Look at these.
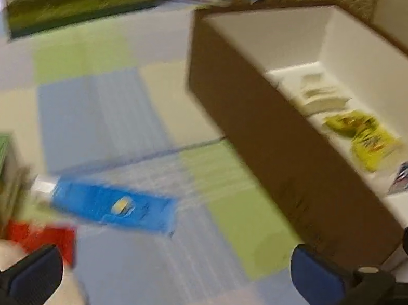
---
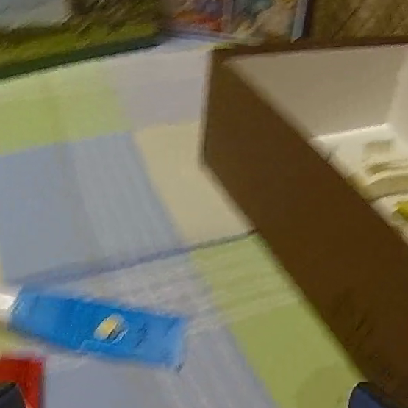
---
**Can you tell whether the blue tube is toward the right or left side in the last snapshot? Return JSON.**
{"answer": "left"}

